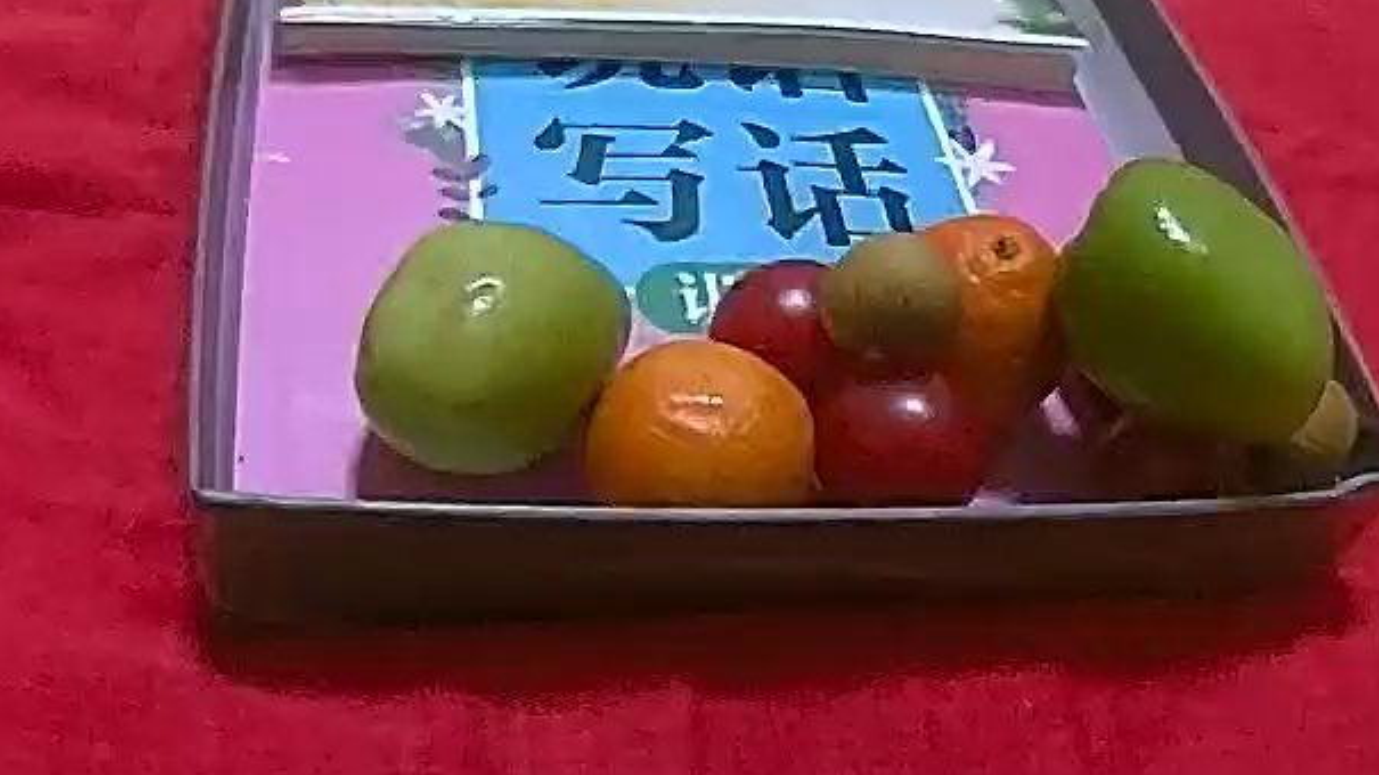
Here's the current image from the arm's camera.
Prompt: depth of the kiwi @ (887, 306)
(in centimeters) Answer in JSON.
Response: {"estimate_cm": 23.9}

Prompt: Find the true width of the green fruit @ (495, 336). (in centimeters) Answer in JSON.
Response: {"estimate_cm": 3.9}

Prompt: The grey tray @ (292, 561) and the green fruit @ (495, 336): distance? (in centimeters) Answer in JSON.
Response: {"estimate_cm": 4.8}

